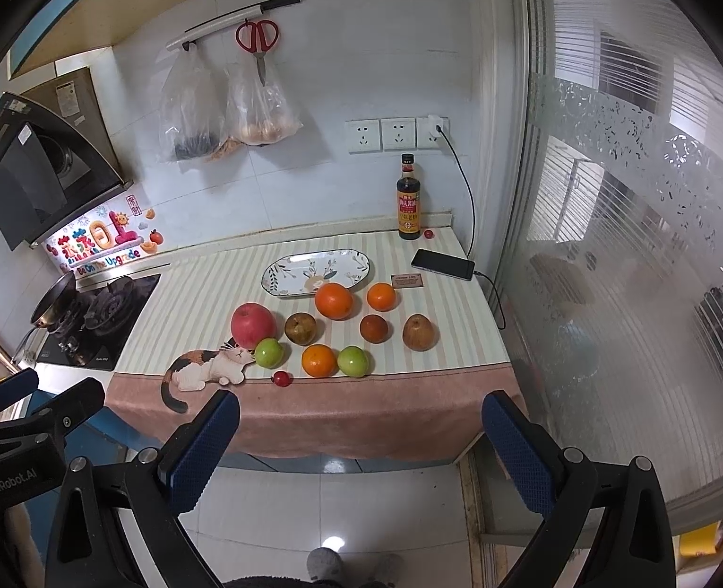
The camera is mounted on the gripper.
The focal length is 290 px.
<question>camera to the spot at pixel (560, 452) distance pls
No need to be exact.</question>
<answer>Maybe 6cm.</answer>
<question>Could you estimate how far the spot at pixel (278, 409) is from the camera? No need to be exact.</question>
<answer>Approximately 49cm.</answer>
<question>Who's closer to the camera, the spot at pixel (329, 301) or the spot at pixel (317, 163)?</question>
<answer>I'd say the spot at pixel (329, 301).</answer>
